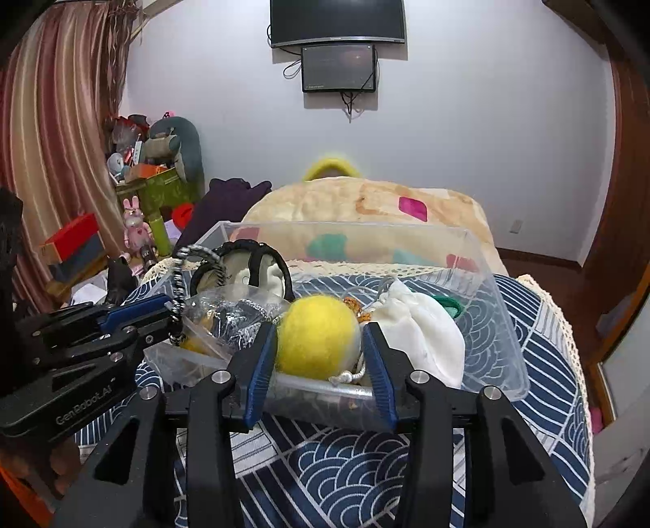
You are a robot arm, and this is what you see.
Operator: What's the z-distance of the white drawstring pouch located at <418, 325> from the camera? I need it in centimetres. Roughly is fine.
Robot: 12 cm.
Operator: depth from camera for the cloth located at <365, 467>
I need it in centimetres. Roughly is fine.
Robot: That's 12 cm.
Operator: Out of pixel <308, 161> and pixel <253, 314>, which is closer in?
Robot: Pixel <253, 314> is nearer.
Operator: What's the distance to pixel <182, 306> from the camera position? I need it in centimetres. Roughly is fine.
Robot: About 12 cm from the camera.
